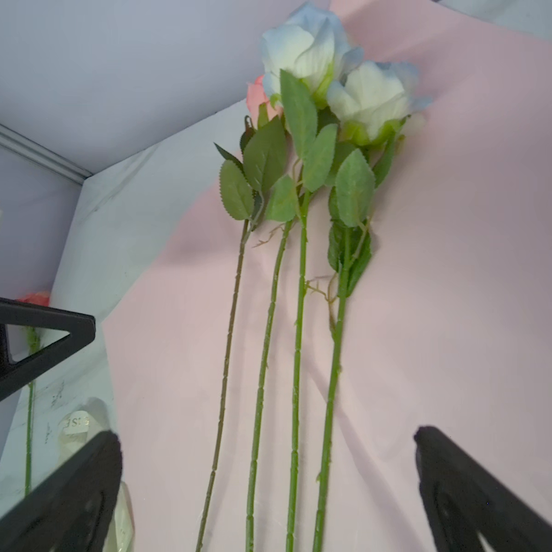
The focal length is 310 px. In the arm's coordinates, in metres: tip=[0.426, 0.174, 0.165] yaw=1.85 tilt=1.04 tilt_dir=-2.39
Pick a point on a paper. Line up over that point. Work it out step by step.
Paper: at (527, 328)
Spot straight below the gripper: (397, 426)
Offset right in the picture ≈ 0.080 m
Offset up in the picture ≈ 0.048 m
Picture right, in the arm's axes = (cos(yaw), sin(yaw)) = (cos(1.85), sin(1.85)) = (-0.276, 0.961)
Picture up, in the arm's axes = (-sin(yaw), cos(yaw)) = (-0.961, -0.276)
Move = offset right · picture right + offset up · picture up = 0.080 · (-0.276, 0.961) + 0.048 · (-0.961, -0.276) = (-0.068, 0.064) m
New position = tip + move = (0.426, 0.174) + (-0.068, 0.064) = (0.358, 0.238) m
Length of the move = √((-0.068)² + 0.064²) = 0.093 m
Lined up already (within 0.02 m)? 0.093 ≥ 0.02, so no
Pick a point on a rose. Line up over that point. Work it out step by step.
Rose: at (307, 47)
Spot straight below the gripper: (397, 426)
Offset right in the picture ≈ 0.005 m (as if seen from straight overhead; perspective puts the point's pixel left of the landing spot)
Offset up in the picture ≈ 0.231 m
Picture right, in the arm's axes = (cos(yaw), sin(yaw)) = (cos(1.85), sin(1.85)) = (-0.276, 0.961)
Picture up, in the arm's axes = (-sin(yaw), cos(yaw)) = (-0.961, -0.276)
Move = offset right · picture right + offset up · picture up = 0.005 · (-0.276, 0.961) + 0.231 · (-0.961, -0.276) = (-0.223, -0.059) m
New position = tip + move = (0.426, 0.174) + (-0.223, -0.059) = (0.203, 0.115) m
Length of the move = √((-0.223)² + (-0.059)²) = 0.231 m
Lined up already (within 0.02 m)? 0.231 ≥ 0.02, so no
